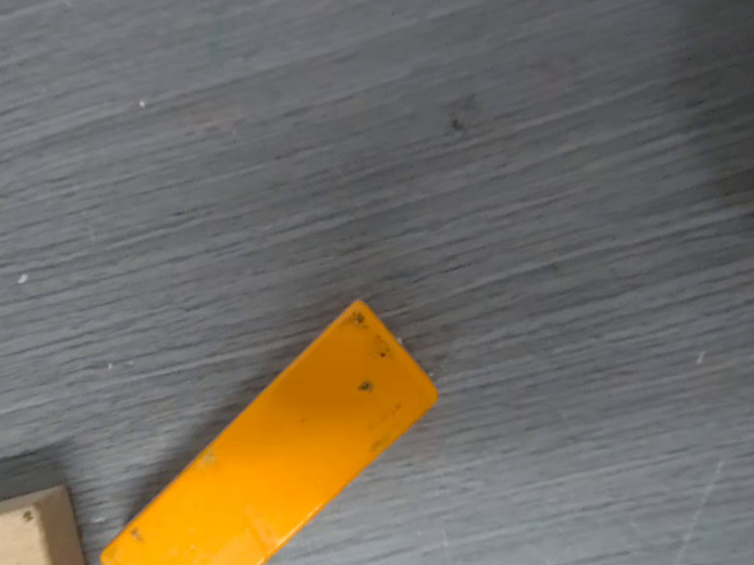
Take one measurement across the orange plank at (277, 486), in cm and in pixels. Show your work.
Real size ≈ 2.8 cm
Endpoints: (224, 430), (309, 520)
Apparent size = √((309 − 224)² + (520 − 430)²) = 124 px
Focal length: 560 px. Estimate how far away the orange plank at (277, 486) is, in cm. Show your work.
Depth = focal length × real size ÷ apparent size = 560 × 2.8 ÷ 124 = 12.6 cm
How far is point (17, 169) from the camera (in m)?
0.158
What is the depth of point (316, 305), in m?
0.148
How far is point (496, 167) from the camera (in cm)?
14.3
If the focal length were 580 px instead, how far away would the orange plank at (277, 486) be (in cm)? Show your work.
Depth = focal length × real size ÷ apparent size = 580 × 2.8 ÷ 124 = 13.1 cm
